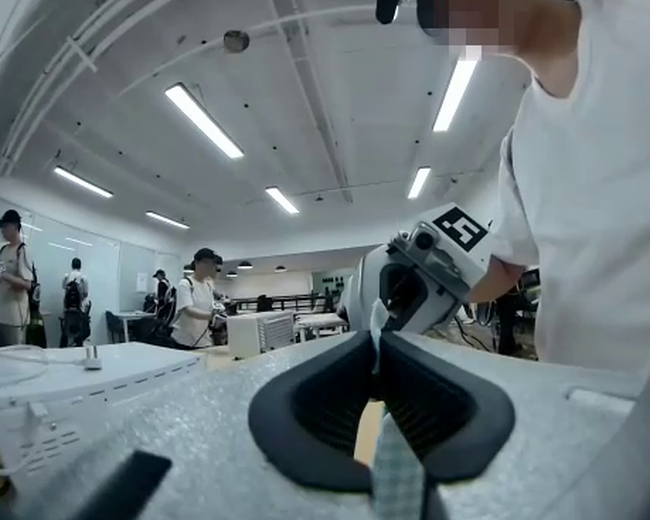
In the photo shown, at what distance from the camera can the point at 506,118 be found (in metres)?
2.115

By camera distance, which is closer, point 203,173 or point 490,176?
point 490,176

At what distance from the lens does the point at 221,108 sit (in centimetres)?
264.7

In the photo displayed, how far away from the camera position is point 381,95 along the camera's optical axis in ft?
7.470

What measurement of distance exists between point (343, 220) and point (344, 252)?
2.903 ft

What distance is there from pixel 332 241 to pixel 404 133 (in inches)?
129.75

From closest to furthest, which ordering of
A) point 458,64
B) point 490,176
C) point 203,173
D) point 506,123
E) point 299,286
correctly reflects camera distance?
point 458,64, point 506,123, point 490,176, point 203,173, point 299,286

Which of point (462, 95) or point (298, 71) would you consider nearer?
point (462, 95)

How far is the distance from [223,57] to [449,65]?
107.11 inches

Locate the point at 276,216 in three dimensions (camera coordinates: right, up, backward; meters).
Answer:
(-1.334, 1.170, -5.841)

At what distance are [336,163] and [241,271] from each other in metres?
4.244

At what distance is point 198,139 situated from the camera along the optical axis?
3279mm

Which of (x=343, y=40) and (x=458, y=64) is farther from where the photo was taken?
(x=343, y=40)

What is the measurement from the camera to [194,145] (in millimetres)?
3427

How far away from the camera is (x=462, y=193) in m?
4.436

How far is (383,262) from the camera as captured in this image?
0.200 meters

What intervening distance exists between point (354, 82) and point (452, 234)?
9.479 feet

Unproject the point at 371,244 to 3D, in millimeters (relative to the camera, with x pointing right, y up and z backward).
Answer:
(1215, 399, -5528)

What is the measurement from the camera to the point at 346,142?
3.314m

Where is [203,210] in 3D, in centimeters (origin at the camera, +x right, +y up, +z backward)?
(-366.4, 135.8, -610.6)

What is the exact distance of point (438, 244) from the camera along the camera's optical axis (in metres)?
0.203

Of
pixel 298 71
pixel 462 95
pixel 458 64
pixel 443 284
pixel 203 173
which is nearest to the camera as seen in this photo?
pixel 443 284

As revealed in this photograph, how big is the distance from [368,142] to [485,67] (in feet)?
7.097
